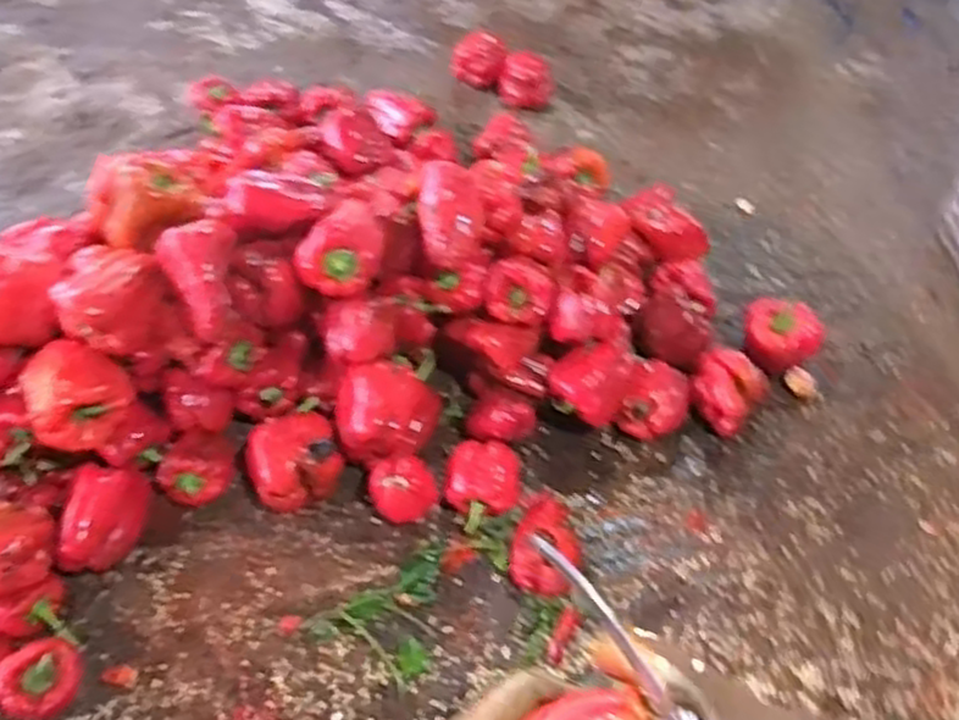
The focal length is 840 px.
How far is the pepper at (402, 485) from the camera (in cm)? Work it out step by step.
Opposite edges: (367, 489), (438, 490)
Real size ~ 7.8 cm
Size in the image = sqrt((438 - 367)**2 + (490 - 489)**2) = 71 px
Depth = focal length * real size / size in the image = 840 * 7.8 / 71 = 92.3 cm
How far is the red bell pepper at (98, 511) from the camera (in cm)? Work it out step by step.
Opposite edges: (97, 465), (97, 571)
Real size ~ 11.3 cm
Size in the image = 571 - 465 = 106 px
Depth = focal length * real size / size in the image = 840 * 11.3 / 106 = 89.5 cm
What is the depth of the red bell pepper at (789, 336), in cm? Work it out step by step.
Opposite edges: (743, 336), (825, 336)
Real size ~ 10.1 cm
Size in the image = 825 - 743 = 82 px
Depth = focal length * real size / size in the image = 840 * 10.1 / 82 = 103.5 cm
